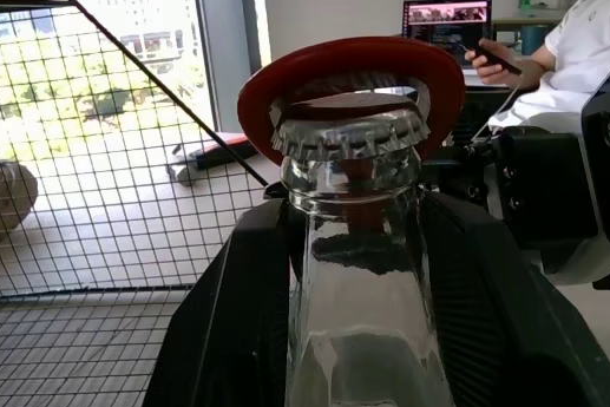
Find the depth of the cap at (346, 125).
Answer:
8.0 cm
Find the depth of the red bottle opener at (367, 63).
Answer:
7.8 cm
Report the longest visible dimension of the cap at (346, 125).
Answer:
2.8 cm
Q: distance between the red bottle opener at (367, 63) and the cap at (346, 125)?
Answer:
1.1 cm
